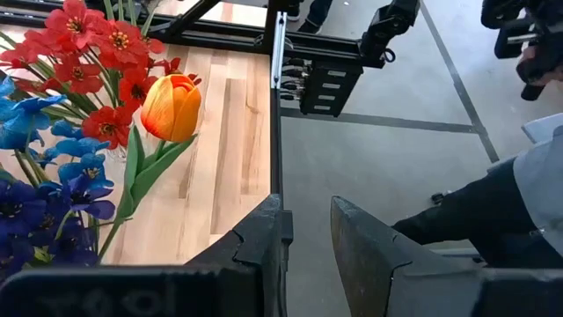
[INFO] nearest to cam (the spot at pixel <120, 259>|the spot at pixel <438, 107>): the spot at pixel <120, 259>
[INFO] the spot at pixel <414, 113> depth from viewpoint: 2.04 m
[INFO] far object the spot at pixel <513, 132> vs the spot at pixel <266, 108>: the spot at pixel <513, 132>
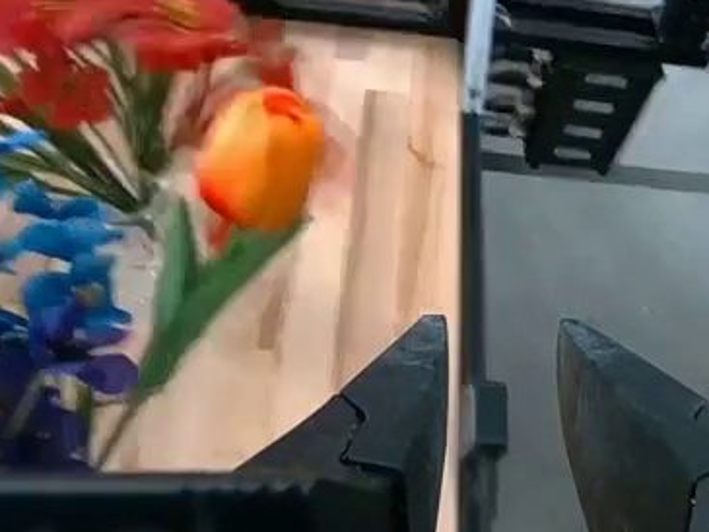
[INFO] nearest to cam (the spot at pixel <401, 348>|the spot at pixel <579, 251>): the spot at pixel <401, 348>
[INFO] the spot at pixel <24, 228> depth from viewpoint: 0.24 m
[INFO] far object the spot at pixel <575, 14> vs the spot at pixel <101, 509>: the spot at pixel <575, 14>
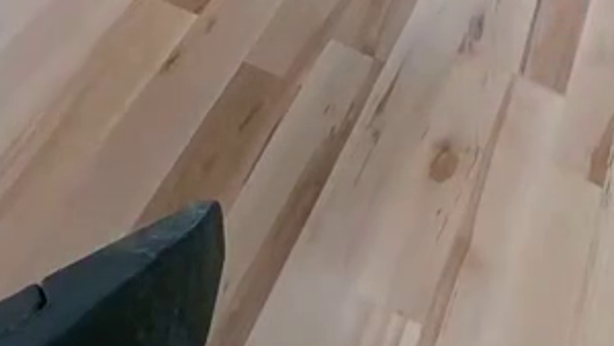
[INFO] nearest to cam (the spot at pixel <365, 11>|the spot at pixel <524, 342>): the spot at pixel <524, 342>
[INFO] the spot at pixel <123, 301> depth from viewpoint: 0.08 m
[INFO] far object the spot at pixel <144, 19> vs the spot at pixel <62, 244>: the spot at pixel <144, 19>
